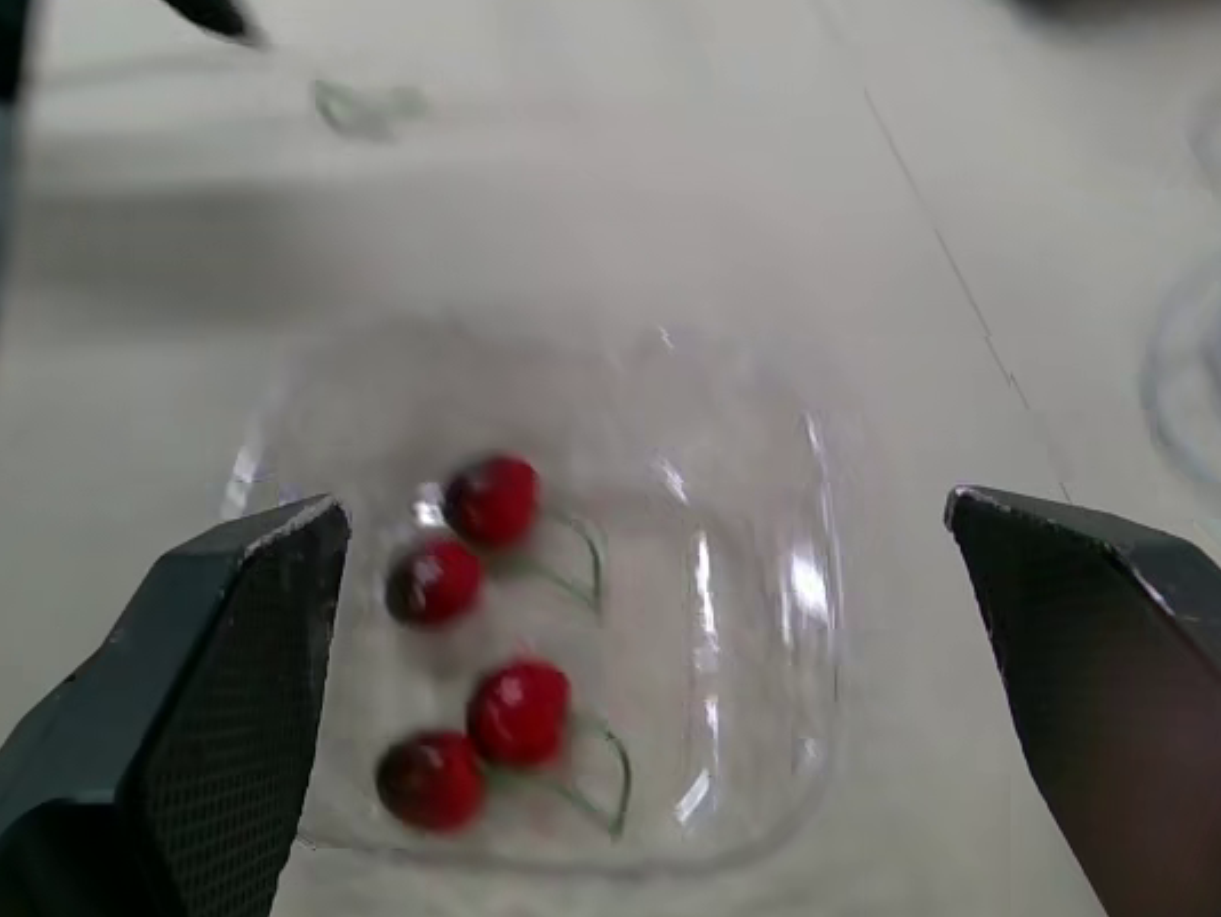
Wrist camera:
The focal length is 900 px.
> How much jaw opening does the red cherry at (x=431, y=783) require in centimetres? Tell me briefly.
Close to 3.0 cm.
